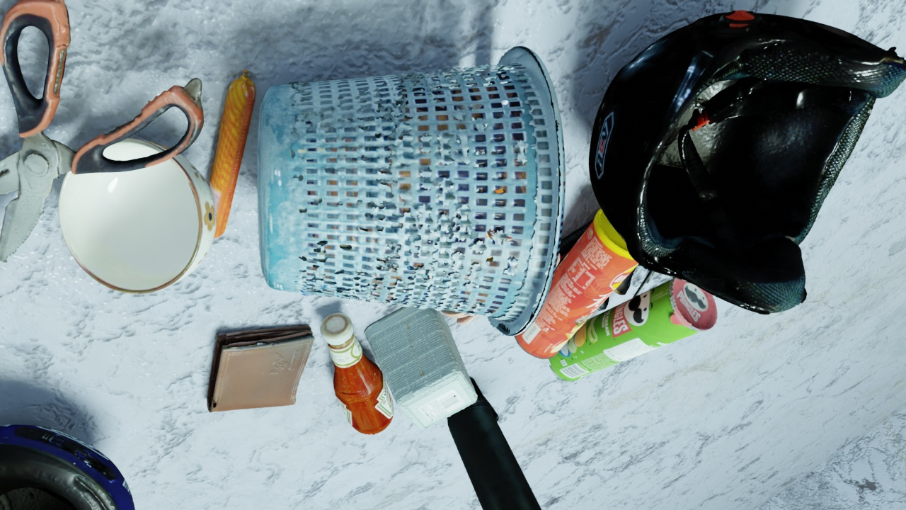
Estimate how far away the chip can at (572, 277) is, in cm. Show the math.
Opposite edges: (620, 235), (531, 356)
Real size parallel to the image plane ≈ 17.6 cm
Apparent size = √((620 − 531)² + (356 − 235)²) = 150 px
Focal length ≈ 650 px
Depth = focal length × real size ÷ apparent size = 650 × 17.6 ÷ 150 = 76.3 cm
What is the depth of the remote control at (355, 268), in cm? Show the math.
Opposite edges: (299, 259), (427, 270)
Real size parallel to the image plane ≈ 13.0 cm
Apparent size = √((427 − 299)² + (270 − 259)²) = 128 px
Depth = focal length × real size ÷ apparent size = 650 × 13.0 ÷ 128 = 66.0 cm
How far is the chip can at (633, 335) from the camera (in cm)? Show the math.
Opposite edges: (549, 360), (713, 297)
Real size parallel to the image plane ≈ 22.1 cm
Apparent size = √((713 − 549)² + (360 − 297)²) = 176 px
Depth = focal length × real size ÷ apparent size = 650 × 22.1 ÷ 176 = 81.6 cm
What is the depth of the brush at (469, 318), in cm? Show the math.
Opposite edges: (452, 318), (562, 256)
Real size parallel to the image plane ≈ 14.0 cm
Apparent size = √((562 − 452)² + (318 − 256)²) = 126 px
Depth = focal length × real size ÷ apparent size = 650 × 14.0 ÷ 126 = 72.2 cm
